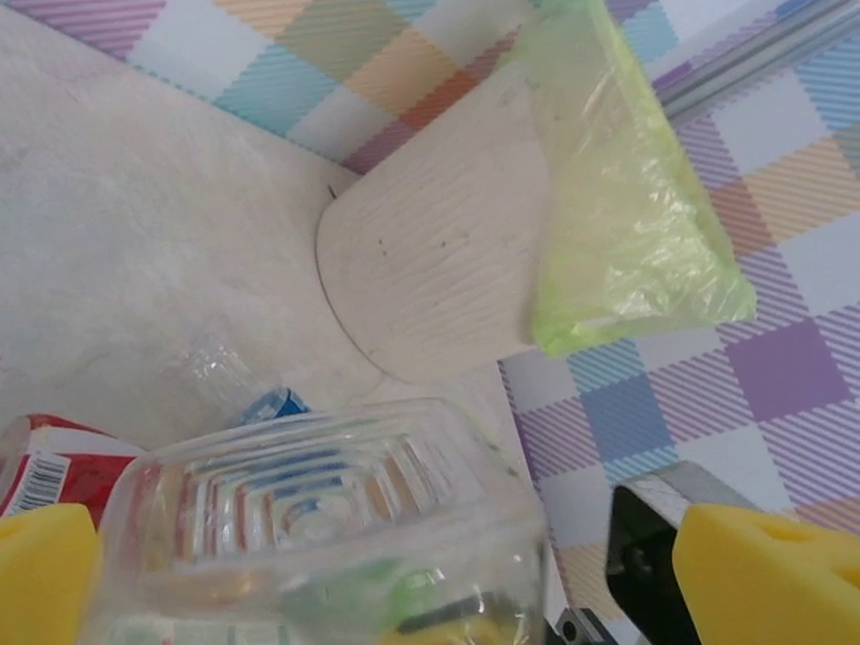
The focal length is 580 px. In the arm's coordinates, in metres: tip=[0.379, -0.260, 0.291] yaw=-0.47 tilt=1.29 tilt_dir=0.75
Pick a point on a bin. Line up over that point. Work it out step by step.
Bin: at (508, 214)
Spot straight below the gripper: left of the picture
Offset right in the picture ~ 0.203 m
Offset up in the picture ~ 0.290 m
Picture right, in the arm's axes = (cos(yaw), sin(yaw)) = (cos(-0.47), sin(-0.47)) = (0.892, -0.453)
Picture up, in the arm's axes = (-sin(yaw), cos(yaw)) = (0.453, 0.892)
Move = offset right * picture right + offset up * picture up = 0.203 * (0.892, -0.453) + 0.290 * (0.453, 0.892) = (0.312, 0.167) m
New position = tip + move = (0.379, -0.260) + (0.312, 0.167) = (0.691, -0.093) m
Distance to move = sqrt(0.312**2 + 0.167**2) = 0.354 m
Lined up already (within 0.02 m)? 0.354 >= 0.02, so no
